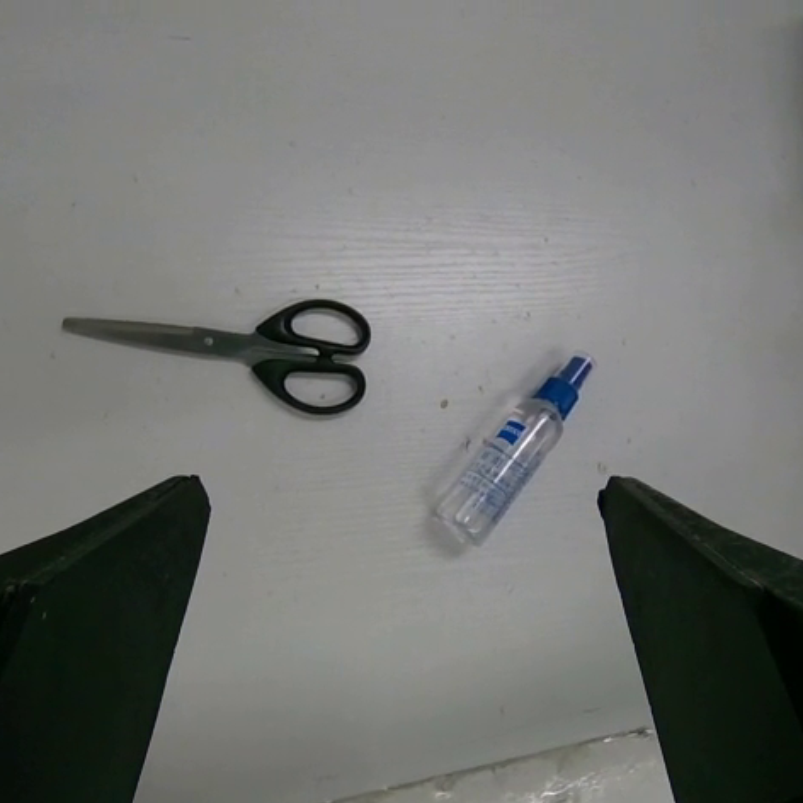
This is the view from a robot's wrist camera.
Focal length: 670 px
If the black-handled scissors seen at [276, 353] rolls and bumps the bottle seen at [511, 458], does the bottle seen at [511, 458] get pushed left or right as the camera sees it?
right

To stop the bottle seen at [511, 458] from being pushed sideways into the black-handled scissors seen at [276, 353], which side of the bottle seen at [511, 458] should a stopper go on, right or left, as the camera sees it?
left

